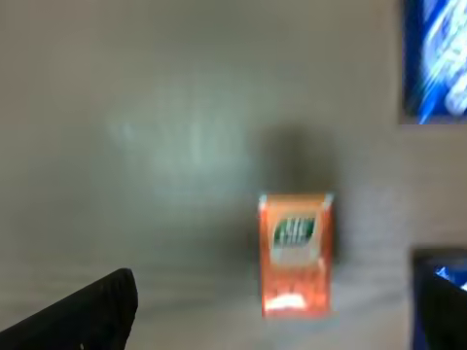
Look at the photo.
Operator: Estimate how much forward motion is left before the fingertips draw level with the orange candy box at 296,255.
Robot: approx. 5.3 centimeters
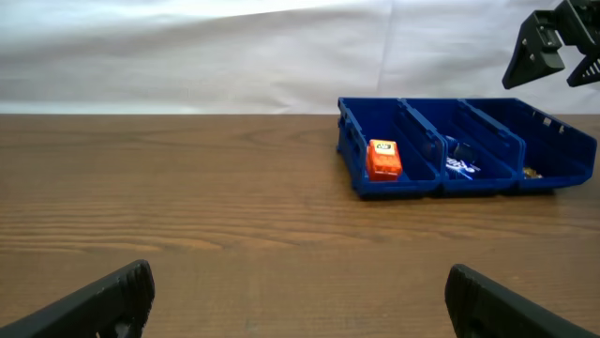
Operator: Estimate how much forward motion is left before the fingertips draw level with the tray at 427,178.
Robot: approx. 27.6 centimeters
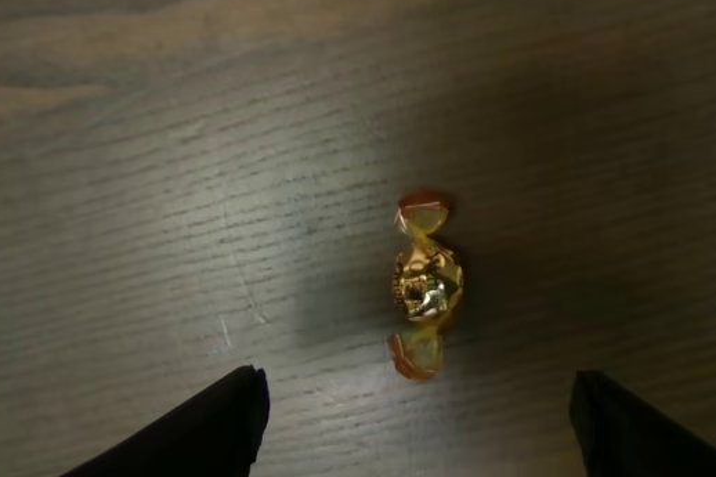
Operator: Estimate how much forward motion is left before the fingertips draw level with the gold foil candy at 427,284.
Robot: approx. 3.8 centimeters
